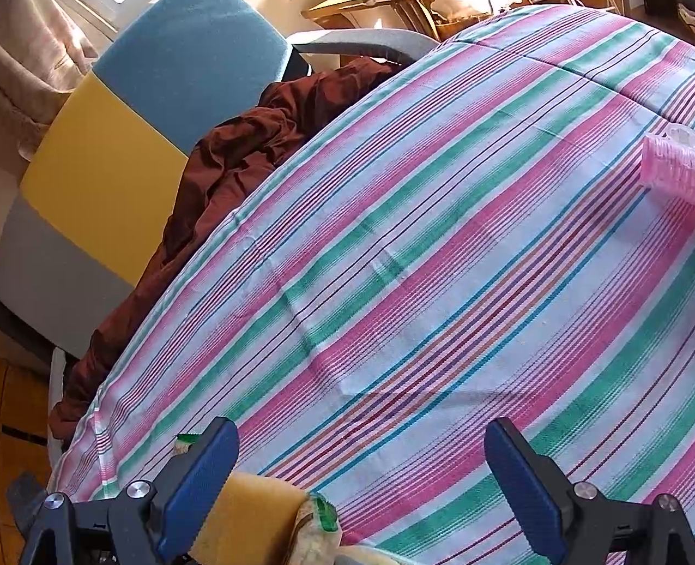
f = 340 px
- How much distance separates the camera from the surface at (x=182, y=234), in millimeters?
- About 462 millimetres
- From the camera, how far is the surface at (x=610, y=423), in millimeters?
- About 107 millimetres
- The surface at (x=284, y=196) and the surface at (x=578, y=246): which is further from the camera?
- The surface at (x=284, y=196)
- Is the surface at (x=293, y=280) nearer than 140 millimetres to the camera or not?
- No
- Where along the depth axis is the surface at (x=409, y=361), counting from the camera, in millimeters?
- About 178 millimetres
- how far away is the surface at (x=209, y=474) from the camera in this shot
Measure in millimeters.
- About 84 millimetres
